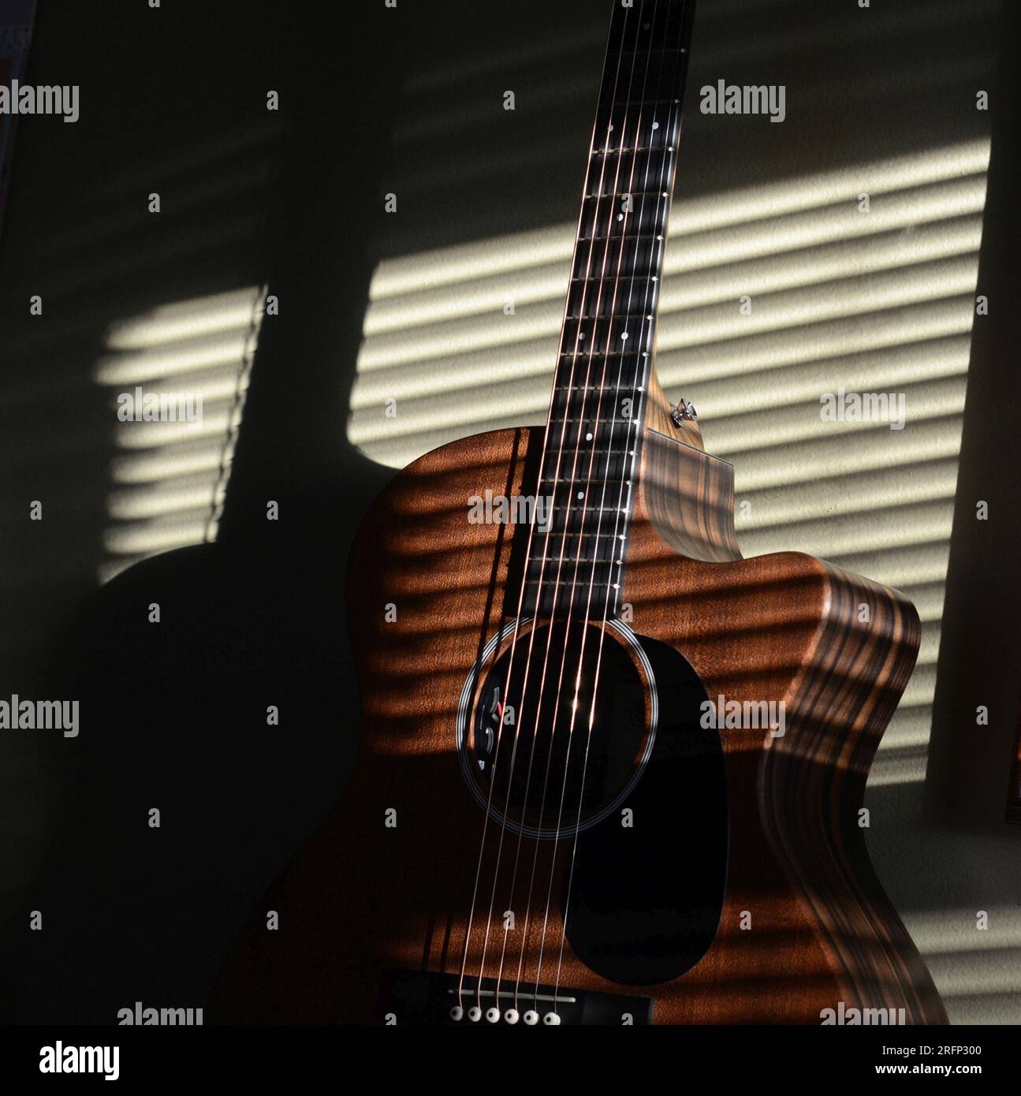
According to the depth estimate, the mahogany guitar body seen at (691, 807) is 933 millimeters from the camera.
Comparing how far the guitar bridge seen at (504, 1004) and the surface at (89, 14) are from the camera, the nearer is the guitar bridge seen at (504, 1004).
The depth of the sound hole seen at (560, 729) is 971 millimeters.
